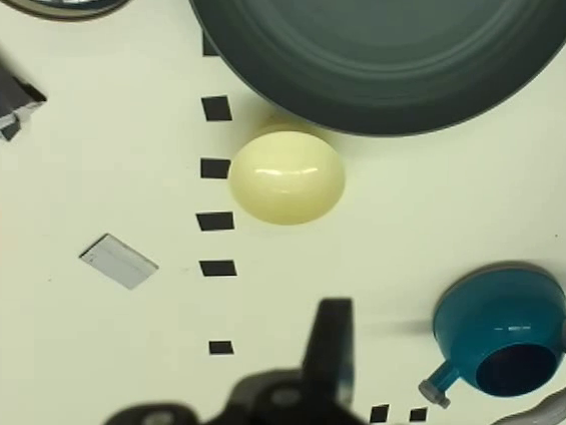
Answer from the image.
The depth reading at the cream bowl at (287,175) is 0.539 m.
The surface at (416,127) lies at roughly 0.486 m from the camera.
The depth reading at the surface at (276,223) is 0.546 m.
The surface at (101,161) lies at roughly 0.556 m from the camera.
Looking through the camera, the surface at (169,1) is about 0.482 m away.
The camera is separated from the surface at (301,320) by 0.660 m.
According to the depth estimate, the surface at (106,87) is 0.519 m from the camera.
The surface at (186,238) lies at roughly 0.600 m from the camera.
